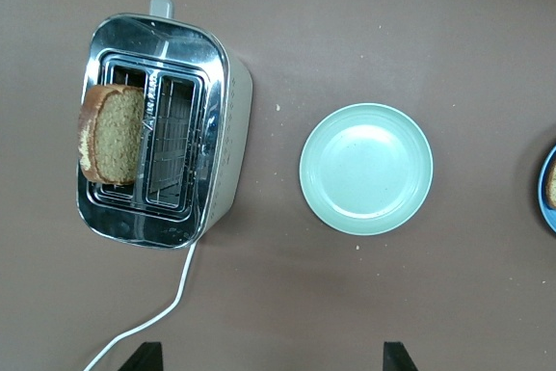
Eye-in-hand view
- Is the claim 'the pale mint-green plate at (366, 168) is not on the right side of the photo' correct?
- No
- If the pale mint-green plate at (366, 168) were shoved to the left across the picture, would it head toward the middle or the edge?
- The middle
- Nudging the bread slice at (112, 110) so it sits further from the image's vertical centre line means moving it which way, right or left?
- Left
